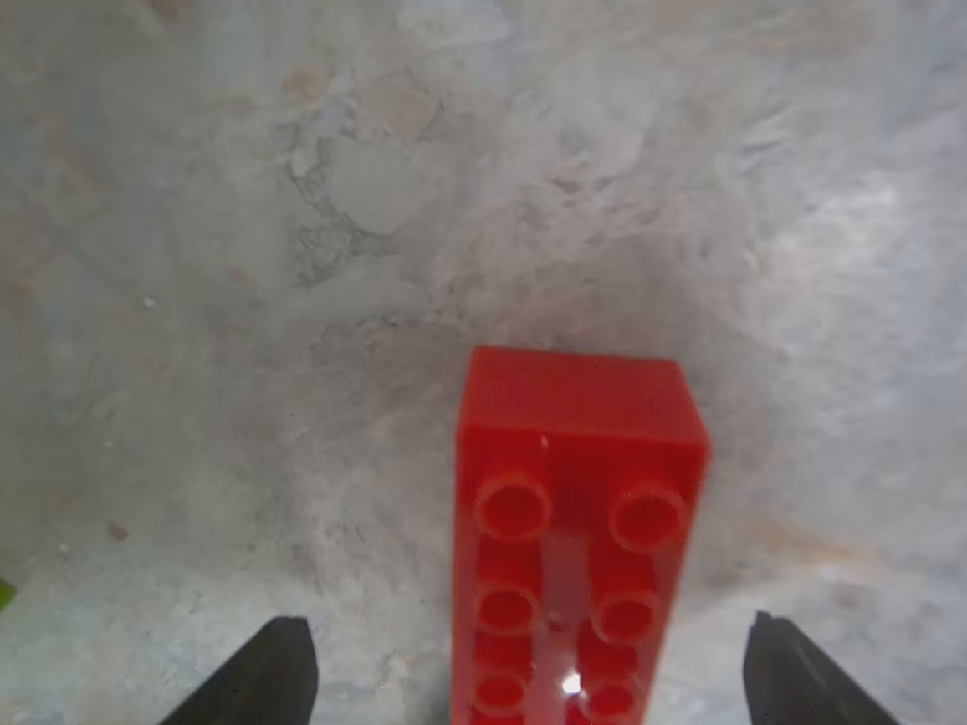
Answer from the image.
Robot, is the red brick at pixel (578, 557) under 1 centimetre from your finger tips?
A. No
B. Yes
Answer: A. No
